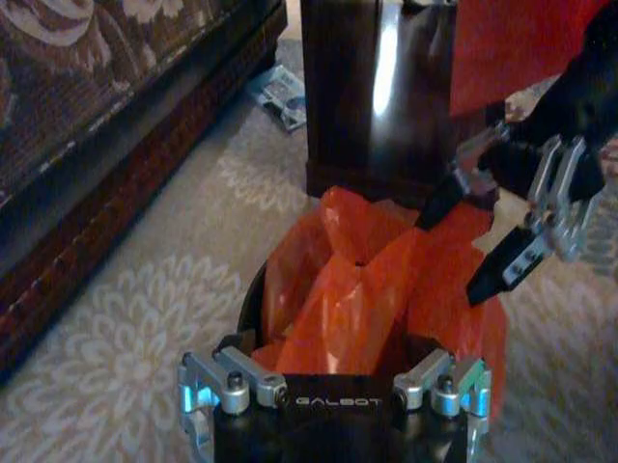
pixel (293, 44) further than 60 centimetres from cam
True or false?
True.

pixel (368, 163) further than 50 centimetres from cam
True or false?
True.

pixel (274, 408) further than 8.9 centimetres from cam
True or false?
True.

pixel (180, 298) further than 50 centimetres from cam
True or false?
True.

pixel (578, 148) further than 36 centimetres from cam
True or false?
False.

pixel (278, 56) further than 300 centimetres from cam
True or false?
False.

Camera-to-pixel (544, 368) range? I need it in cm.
53 centimetres.

